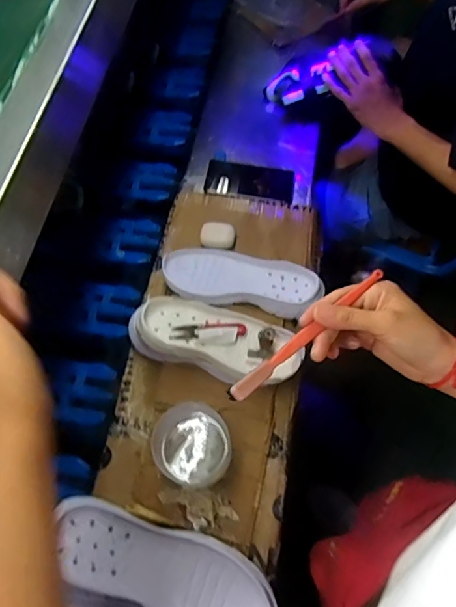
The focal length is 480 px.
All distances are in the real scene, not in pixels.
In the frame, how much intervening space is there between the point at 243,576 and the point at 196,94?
904mm

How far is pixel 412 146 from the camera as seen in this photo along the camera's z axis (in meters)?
0.793

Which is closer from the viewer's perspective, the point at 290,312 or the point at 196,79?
the point at 290,312

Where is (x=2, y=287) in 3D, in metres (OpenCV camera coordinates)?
(-0.146, -0.010, 0.315)

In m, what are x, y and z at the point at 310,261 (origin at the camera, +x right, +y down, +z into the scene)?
(0.138, -0.071, 0.801)

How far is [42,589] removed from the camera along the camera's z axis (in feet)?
0.908

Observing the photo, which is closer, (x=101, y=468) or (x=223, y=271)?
(x=101, y=468)

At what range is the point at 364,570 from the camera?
0.485 meters

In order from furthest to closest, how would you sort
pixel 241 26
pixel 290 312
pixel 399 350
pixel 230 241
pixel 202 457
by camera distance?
pixel 241 26 > pixel 230 241 > pixel 290 312 > pixel 202 457 > pixel 399 350

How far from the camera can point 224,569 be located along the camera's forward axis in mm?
557

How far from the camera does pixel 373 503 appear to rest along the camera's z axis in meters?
0.699

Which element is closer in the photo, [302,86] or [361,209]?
[302,86]

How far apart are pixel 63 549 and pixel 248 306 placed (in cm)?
39.5

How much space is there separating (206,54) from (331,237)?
1.645 feet

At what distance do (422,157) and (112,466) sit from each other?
0.676 m

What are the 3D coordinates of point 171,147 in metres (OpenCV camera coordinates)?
(-0.116, -0.319, 0.971)

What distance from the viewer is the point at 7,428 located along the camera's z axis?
280 millimetres

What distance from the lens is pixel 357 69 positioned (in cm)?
80.7

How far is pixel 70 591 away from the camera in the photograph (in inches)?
20.46

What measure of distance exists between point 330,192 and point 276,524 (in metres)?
0.647

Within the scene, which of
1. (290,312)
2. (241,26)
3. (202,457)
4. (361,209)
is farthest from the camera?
(241,26)

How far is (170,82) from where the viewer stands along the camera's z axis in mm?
1040

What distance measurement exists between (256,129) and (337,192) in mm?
217
